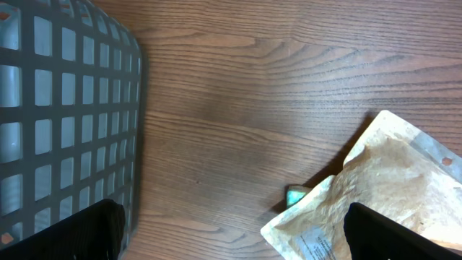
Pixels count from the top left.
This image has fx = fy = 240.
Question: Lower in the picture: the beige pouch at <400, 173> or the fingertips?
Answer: the fingertips

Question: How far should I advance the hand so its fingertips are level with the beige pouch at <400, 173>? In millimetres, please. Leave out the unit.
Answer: 123

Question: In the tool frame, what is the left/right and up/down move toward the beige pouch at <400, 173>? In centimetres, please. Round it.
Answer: 17 right / 7 down

